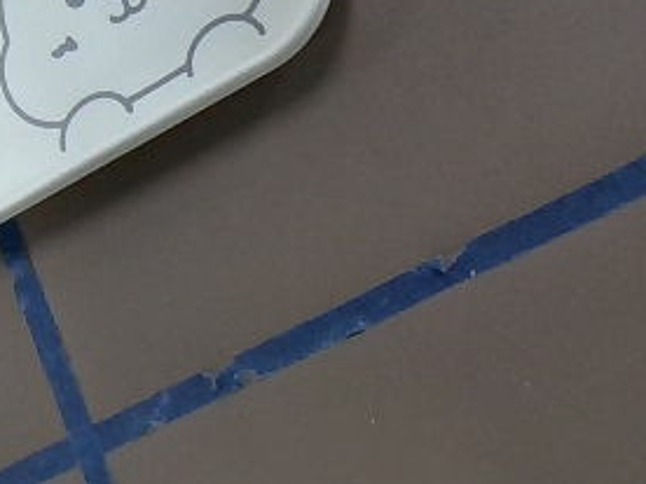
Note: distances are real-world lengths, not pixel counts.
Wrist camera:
(1) Let me check the distance from pixel (118, 50) to pixel (380, 436). Reply in plain English.
Solution: Roughly 147 mm in a straight line.
(2) Let me check the distance from pixel (19, 326) to pixel (502, 361). Reply in plain English.
Solution: Roughly 163 mm in a straight line.
(3) Let me check the distance from pixel (410, 307) to pixel (630, 139). Reply in plain English.
Solution: Roughly 78 mm in a straight line.
(4) Find the distance between pixel (502, 361) and the camera. Reply in plain English.
Solution: Roughly 295 mm.
(5) Ranking pixel (1, 368) and pixel (380, 436) by distance from the camera, which comes out farther? Reply in plain English.
Solution: Pixel (1, 368) is the more distant one.
(6) Is pixel (410, 307) further back in the scene than pixel (118, 50)? Write 1 for yes and 0 for no.
Solution: 0
(7) Work out how far pixel (630, 139) is from the camera's viewpoint. Reply in plain English.
Solution: About 285 mm from the camera.
